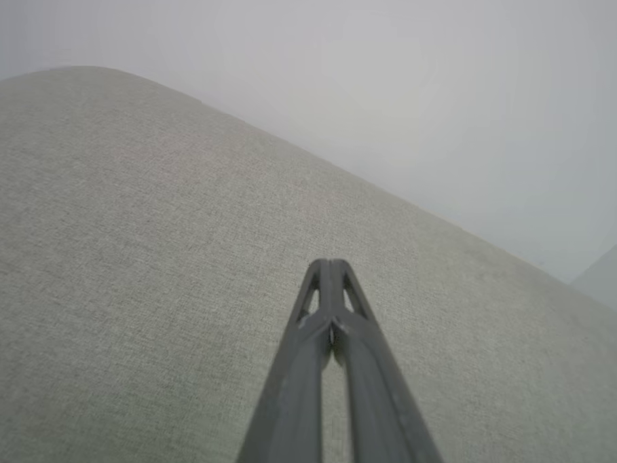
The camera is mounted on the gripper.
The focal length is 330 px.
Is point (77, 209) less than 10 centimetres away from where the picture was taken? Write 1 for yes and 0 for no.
0
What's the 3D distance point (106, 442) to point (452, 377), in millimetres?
223 millimetres
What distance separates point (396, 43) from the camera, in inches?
20.4 inches
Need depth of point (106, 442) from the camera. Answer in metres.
0.159 metres
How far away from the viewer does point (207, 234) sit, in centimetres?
26.4 centimetres
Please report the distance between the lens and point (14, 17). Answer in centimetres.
55.2 centimetres
